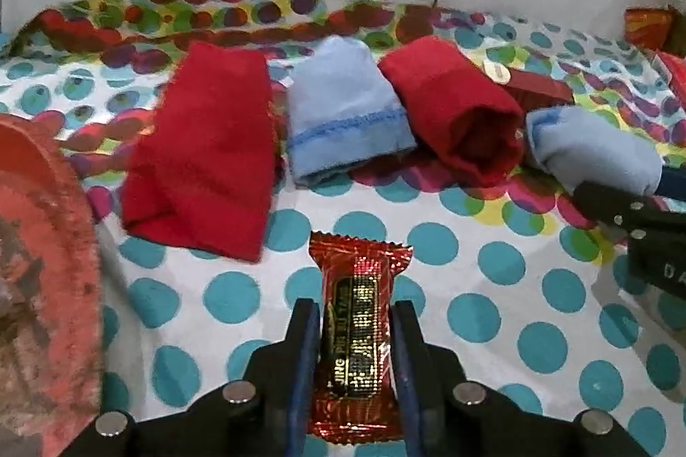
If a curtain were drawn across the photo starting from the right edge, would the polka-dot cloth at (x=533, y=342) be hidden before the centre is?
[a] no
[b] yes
b
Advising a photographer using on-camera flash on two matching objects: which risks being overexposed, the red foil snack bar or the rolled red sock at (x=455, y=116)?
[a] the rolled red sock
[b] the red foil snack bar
b
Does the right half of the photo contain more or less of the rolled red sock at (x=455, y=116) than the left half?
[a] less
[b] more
b
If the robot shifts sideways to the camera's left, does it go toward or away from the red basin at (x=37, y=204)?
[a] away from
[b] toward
b
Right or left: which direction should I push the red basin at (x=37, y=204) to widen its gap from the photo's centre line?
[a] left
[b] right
a
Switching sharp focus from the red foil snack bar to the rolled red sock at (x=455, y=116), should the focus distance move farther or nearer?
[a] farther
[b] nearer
a
